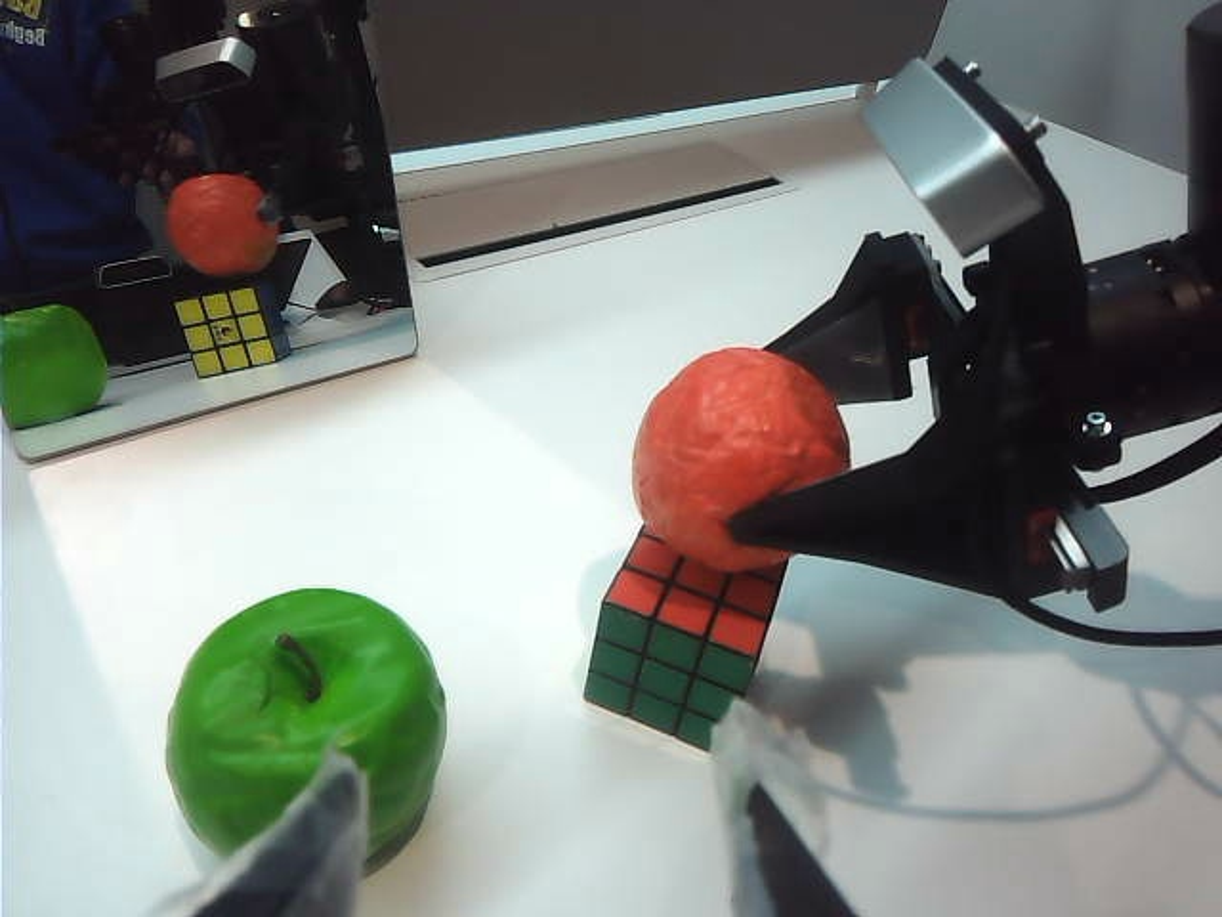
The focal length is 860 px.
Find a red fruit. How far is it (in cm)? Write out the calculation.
Pixel: (745, 428)
Opposite edges: (673, 547), (795, 365)
Size in pixels = √((795 - 673)² + (547 - 365)²) = 219 px
Physical size ≈ 7.2 cm
Depth = focal length × physical size / size in pixels = 860 × 7.2 / 219 = 28.3 cm
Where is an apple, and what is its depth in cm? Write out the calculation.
Pixel: (316, 669)
Opposite edges: (172, 709), (443, 740)
Size in pixels = √((443 - 172)² + (740 - 709)²) = 273 px
Physical size ≈ 7.5 cm
Depth = focal length × physical size / size in pixels = 860 × 7.5 / 273 = 23.6 cm
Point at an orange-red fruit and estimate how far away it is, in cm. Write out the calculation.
Pixel: (218, 234)
Opposite edges: (222, 174), (222, 276)
Size in pixels = 276 - 174 = 102 px
Physical size ≈ 4.6 cm
Depth = focal length × physical size / size in pixels = 860 × 4.6 / 102 = 38.8 cm
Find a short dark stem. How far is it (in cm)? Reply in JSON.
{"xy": [287, 640], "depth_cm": 24.3}
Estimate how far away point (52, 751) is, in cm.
28.9
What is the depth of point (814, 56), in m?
0.925
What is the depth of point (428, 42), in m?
0.629
